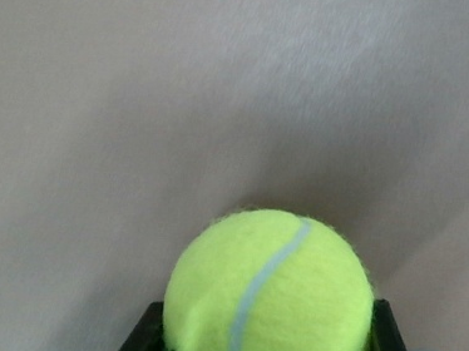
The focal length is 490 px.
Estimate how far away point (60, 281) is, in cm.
19.0
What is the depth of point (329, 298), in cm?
14.1
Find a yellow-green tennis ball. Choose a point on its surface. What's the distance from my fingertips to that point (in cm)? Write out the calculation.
Where the fingertips would meet: pixel (269, 321), depth: about 16.4 cm
Yellow-green tennis ball: pixel (268, 298), depth: about 13.7 cm
Ahead = object depth - fingertip depth = 13.7 - 16.4 = -2.7 cm
Right of the fingertips: about 0.2 cm
Down from the fingertips: about -1.6 cm
Total distance = sqrt(ahead^2 + right^2 + down^2) = sqrt((-2.7)^2 + 0.2^2 + (-1.6)^2) = 3.1 cm
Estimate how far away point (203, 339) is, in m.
0.14
